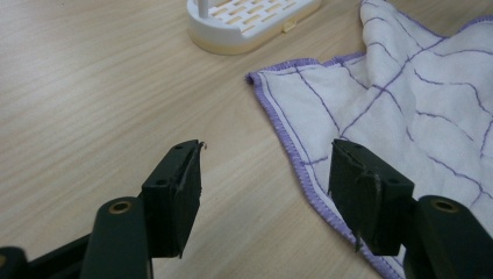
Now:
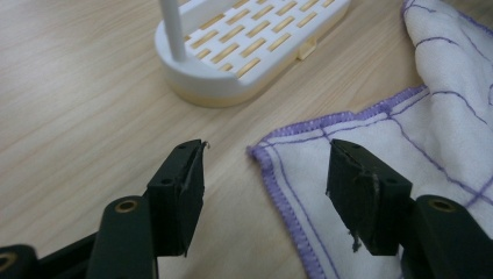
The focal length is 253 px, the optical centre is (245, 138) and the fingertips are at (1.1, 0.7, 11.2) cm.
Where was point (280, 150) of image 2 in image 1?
[267, 76]
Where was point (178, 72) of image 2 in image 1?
[202, 24]
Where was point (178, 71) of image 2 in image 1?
[202, 23]
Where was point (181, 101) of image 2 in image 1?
[200, 50]
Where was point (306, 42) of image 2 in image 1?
[288, 20]
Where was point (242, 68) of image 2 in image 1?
[243, 29]
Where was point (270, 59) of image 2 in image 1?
[262, 26]
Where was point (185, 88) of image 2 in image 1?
[204, 37]
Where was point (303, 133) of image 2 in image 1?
[283, 70]
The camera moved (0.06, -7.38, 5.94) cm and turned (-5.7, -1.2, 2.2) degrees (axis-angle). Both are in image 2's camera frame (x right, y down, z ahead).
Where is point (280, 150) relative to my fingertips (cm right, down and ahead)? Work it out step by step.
Same point in image 1: (267, 76)
Lens distortion: small
With the camera's turn undone = (267, 76) rotated by (5.7, 1.2, -2.2) degrees = (270, 47)
Shift in y = 47 - 150 = -103 px
Pixels from centre = 47 - 138 = -91 px
Depth = (focal length * move down - pixels from centre * move ahead) / shift = (253 * (-7.38) - (-91) * 5.94) / (-103) = (-1867.14 - (-540.54)) / (-103) = -1326.6 / (-103) = 12.9 cm
Right of the camera = (x - centre x) * depth / focal length = (280 - 245) * 12.9 / 253 = 1.8 cm
Down from the camera = (y - centre y) * depth / focal length = (150 - 138) * 12.9 / 253 = 0.6 cm
From the fingertips = (right, down, depth) - fingertips = (1.8, 0.6, 12.9) - (1.1, 0.7, 11.2) = (0.7, -0.1, 1.7) cm
Between the fingers? no
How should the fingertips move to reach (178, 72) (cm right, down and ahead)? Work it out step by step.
Same point in image 1: (202, 24)
Lens distortion: small
With the camera's turn undone = (202, 24) rotated by (5.7, 1.2, -2.2) degrees = (200, -6)
Shift in y = -6 - 72 = -78 px
Pixels from centre = -6 - 138 = -144 px
Depth = (focal length * move down - pixels from centre * move ahead) / shift = (253 * (-7.38) - (-144) * 5.94) / (-78) = (-1867.14 - (-855.36)) / (-78) = -1011.78 / (-78) = 13.0 cm
Right of the camera = (x - centre x) * depth / focal length = (178 - 245) * 13.0 / 253 = -3.4 cm
Down from the camera = (y - centre y) * depth / focal length = (72 - 138) * 13.0 / 253 = -3.4 cm
From the fingertips = (right, down, depth) - fingertips = (-3.4, -3.4, 13.0) - (1.1, 0.7, 11.2) = (-4.5, -4.1, 1.8) cm
Between the fingers? no
